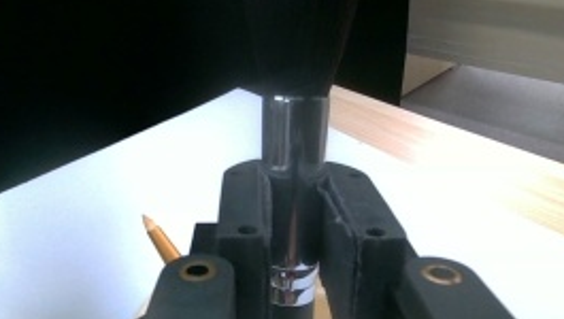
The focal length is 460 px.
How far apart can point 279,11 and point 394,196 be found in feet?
0.886

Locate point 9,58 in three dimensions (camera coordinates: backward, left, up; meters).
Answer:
(-0.758, 0.463, 0.172)

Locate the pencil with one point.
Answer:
[158, 237]

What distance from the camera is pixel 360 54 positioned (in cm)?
123.8

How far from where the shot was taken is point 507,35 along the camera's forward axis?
1.399 m

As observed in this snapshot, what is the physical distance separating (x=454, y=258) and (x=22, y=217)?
33.2 cm

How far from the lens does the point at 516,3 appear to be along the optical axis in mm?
1342

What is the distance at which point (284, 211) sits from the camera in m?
0.090

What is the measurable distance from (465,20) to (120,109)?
1.106 meters

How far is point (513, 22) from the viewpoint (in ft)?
4.495

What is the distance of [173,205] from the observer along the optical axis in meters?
0.358

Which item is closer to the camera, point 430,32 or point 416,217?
point 416,217

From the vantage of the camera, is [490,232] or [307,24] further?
[490,232]

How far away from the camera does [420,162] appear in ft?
1.297

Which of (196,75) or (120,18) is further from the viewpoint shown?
(196,75)

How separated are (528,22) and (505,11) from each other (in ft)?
0.241

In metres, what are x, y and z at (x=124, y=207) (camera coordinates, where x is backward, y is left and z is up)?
(-0.364, 0.127, -0.039)

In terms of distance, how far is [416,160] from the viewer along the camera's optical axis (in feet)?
1.305
